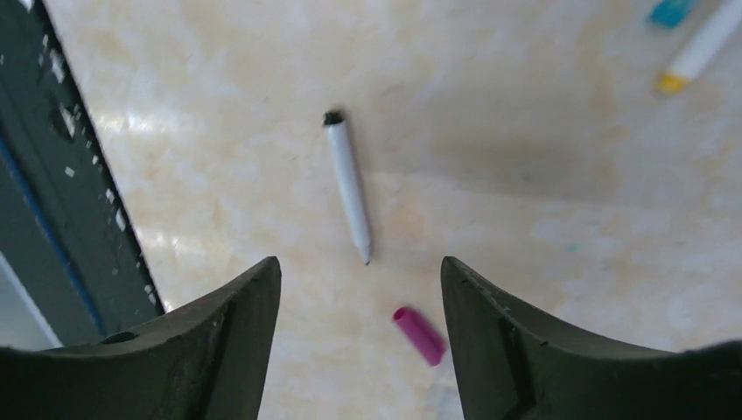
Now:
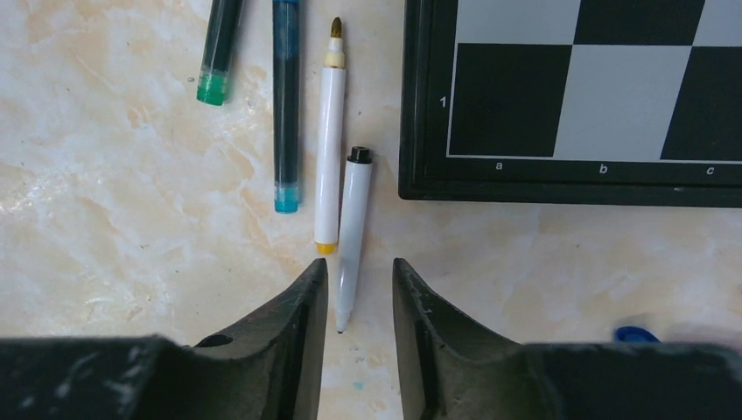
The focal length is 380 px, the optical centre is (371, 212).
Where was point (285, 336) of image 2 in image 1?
on the gripper
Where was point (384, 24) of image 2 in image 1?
out of view
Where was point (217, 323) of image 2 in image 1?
[475, 132]
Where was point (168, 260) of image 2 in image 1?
[469, 40]
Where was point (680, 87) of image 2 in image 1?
out of view
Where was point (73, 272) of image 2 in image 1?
[353, 17]
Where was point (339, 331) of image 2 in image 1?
[598, 186]
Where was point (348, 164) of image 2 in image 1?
out of view
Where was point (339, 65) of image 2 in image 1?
out of view
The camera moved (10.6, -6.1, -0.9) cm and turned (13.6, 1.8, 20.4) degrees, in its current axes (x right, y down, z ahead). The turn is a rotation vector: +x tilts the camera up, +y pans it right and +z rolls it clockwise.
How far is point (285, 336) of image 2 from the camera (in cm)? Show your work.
Match in image 1: it moves with the camera, so can't triangulate
Depth ≈ 7.4 cm
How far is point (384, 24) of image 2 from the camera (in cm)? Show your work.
Match in image 1: out of view, so can't triangulate
Depth ≈ 13.3 cm
